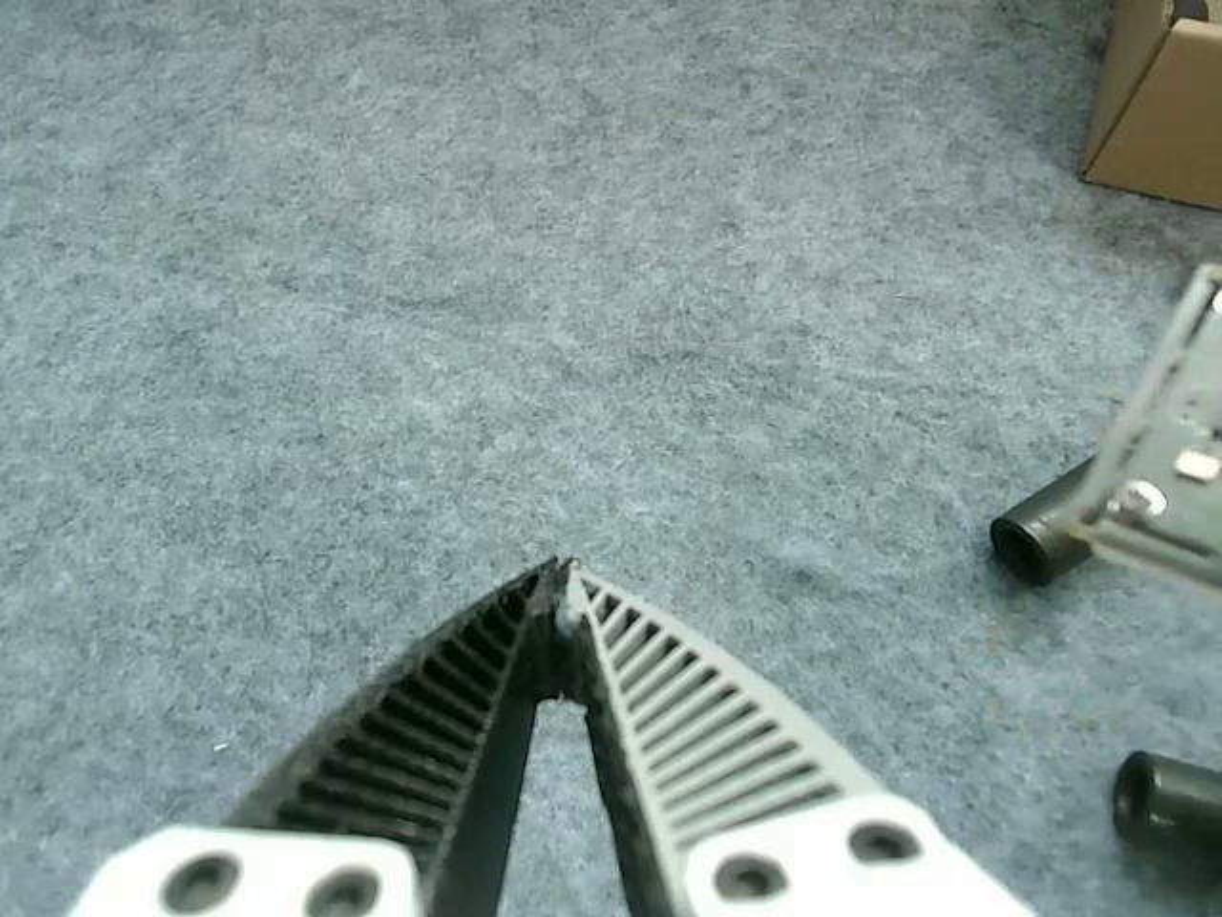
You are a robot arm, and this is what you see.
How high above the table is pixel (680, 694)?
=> 0.097 m
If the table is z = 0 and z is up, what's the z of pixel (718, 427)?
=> 0.000 m
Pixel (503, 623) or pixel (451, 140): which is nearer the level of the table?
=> Pixel (451, 140)
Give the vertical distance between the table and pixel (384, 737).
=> 0.103 m
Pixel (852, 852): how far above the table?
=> 0.111 m
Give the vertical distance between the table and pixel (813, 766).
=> 0.105 m
